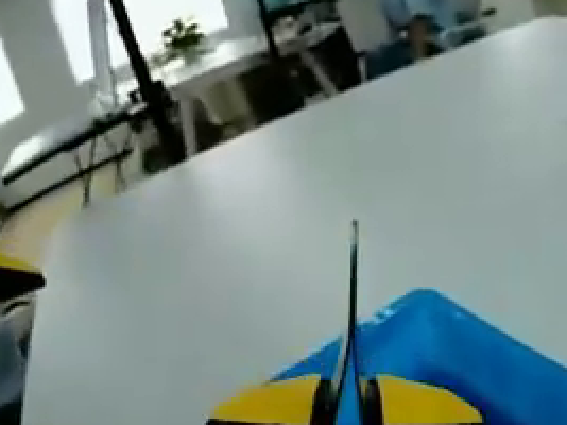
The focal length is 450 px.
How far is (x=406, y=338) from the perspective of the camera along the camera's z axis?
204 millimetres

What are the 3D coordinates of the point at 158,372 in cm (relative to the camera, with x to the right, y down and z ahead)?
(-9.0, 11.3, 29.5)

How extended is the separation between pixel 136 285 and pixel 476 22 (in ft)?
6.862

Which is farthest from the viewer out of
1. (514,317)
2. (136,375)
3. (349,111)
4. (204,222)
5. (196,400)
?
(349,111)

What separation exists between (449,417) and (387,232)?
28.0 centimetres

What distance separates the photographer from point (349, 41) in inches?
98.63

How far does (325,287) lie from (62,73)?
424.0 cm

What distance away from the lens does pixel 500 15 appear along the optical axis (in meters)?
2.629

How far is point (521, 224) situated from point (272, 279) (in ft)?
0.637

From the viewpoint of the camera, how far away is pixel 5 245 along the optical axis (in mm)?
3231

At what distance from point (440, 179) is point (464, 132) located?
0.105 meters

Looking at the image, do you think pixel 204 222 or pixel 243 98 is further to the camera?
pixel 243 98

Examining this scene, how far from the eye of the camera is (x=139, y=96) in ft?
2.827

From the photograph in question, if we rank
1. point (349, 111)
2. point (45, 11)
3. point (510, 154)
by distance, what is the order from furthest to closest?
point (45, 11) → point (349, 111) → point (510, 154)

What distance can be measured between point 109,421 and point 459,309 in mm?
231

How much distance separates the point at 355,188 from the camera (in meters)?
0.441

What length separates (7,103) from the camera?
363.7 centimetres

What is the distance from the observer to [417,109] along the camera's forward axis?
23.23 inches

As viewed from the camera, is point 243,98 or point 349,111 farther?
point 243,98

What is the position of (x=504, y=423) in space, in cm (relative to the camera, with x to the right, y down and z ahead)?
(9.4, 9.8, 16.8)

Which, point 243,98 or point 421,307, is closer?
point 421,307

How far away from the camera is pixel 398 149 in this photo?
19.22 inches

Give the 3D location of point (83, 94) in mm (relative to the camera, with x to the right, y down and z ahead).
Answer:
(-1921, -1050, 3867)
